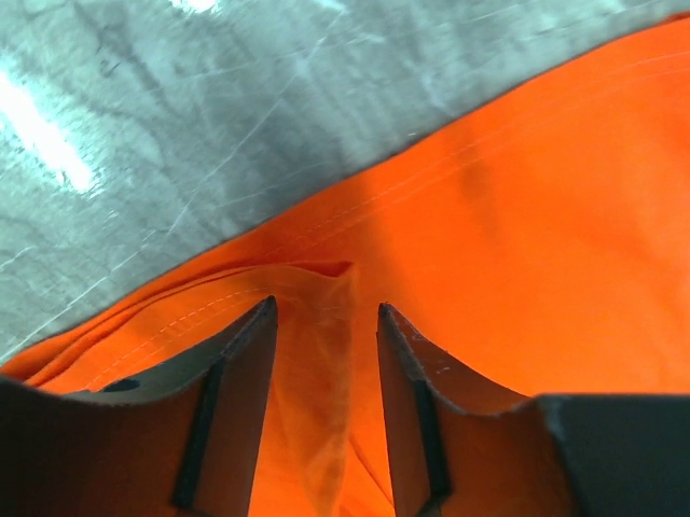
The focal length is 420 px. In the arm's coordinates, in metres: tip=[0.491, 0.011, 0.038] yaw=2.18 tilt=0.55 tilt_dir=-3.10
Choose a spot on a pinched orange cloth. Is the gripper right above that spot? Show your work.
Pinched orange cloth: at (525, 234)
Going straight down, the gripper lands at: (315, 290)
Gap right in the picture ≈ 0.095 m
Gap up in the picture ≈ 0.013 m
Picture right, in the arm's axes = (cos(yaw), sin(yaw)) = (cos(2.18), sin(2.18)) = (-0.572, 0.820)
Picture up, in the arm's axes = (-sin(yaw), cos(yaw)) = (-0.820, -0.572)
Move = gap right * picture right + gap up * picture up = 0.095 * (-0.572, 0.820) + 0.013 * (-0.820, -0.572) = (-0.065, 0.070) m
New position = tip + move = (0.491, 0.011) + (-0.065, 0.070) = (0.426, 0.081) m
Length of the move = sqrt((-0.065)^2 + 0.070^2) = 0.096 m
Lined up (within 0.02 m)? 0.096 >= 0.02, so no
